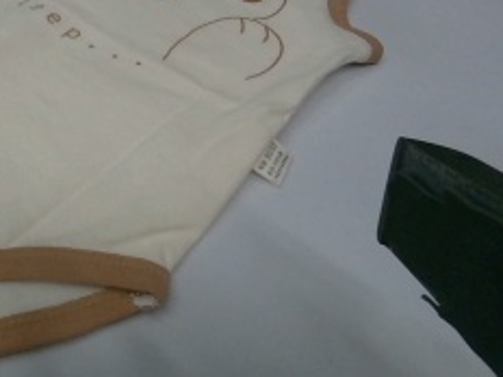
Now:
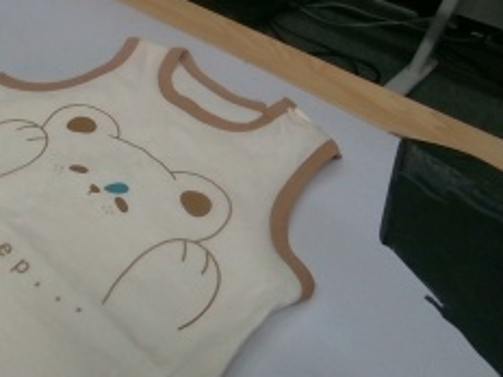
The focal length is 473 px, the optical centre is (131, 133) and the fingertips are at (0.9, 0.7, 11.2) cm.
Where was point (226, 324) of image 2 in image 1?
[296, 74]
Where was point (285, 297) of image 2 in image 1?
[355, 52]
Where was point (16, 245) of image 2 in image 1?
[65, 16]
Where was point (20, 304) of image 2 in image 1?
[76, 59]
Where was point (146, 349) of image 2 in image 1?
[215, 91]
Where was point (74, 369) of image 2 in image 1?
[141, 103]
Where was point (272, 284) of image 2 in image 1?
[339, 45]
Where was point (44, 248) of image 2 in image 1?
[94, 20]
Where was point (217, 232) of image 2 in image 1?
[275, 14]
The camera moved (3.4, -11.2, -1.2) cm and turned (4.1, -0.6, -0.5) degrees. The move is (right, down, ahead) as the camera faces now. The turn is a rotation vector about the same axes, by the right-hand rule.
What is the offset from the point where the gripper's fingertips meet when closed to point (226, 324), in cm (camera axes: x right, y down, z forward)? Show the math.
Match in image 1: (296, 74)
Lens distortion: small
Corrected for the turn = (296, 74) rotated by (-4.1, 0.6, 0.5) degrees = (301, 109)
Disparity in y = 109 − 324 = -215 px
Pixels from centre = 109 − 133 = -24 px
Depth = (focal length × move down − pixels from centre × move ahead) / disparity = (473 × (-11.2) − (-24) × (-1.2)) / (-215) = (-5297.6 − 28.8) / (-215) = -5326.4 / (-215) = 24.8 cm
Right of the camera = (x − centre x) × depth / focal length = (226 − 131) × 24.8 / 473 = 5.0 cm
Down from the camera = (y − centre y) × depth / focal length = (324 − 133) × 24.8 / 473 = 10.0 cm
From the fingertips = (right, down, depth) − fingertips = (5.0, 10.0, 24.8) − (0.9, 0.7, 11.2) = (4.1, 9.3, 13.6) cm
Between the fingers? no
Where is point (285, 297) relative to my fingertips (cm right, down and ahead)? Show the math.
Match in image 1: (355, 52)
Lens distortion: small
Corrected for the turn = (355, 52) rotated by (-4.1, 0.6, 0.5) degrees = (359, 88)
Disparity in y = 88 − 297 = -209 px
Pixels from centre = 88 − 133 = -45 px
Depth = (focal length × move down − pixels from centre × move ahead) / disparity = (473 × (-11.2) − (-45) × (-1.2)) / (-209) = (-5297.6 − 54) / (-209) = -5351.6 / (-209) = 25.6 cm
Right of the camera = (x − centre x) × depth / focal length = (285 − 131) × 25.6 / 473 = 8.3 cm
Down from the camera = (y − centre y) × depth / focal length = (297 − 133) × 25.6 / 473 = 8.9 cm
From the fingertips = (right, down, depth) − fingertips = (8.3, 8.9, 25.6) − (0.9, 0.7, 11.2) = (7.4, 8.2, 14.4) cm
Between the fingers? no
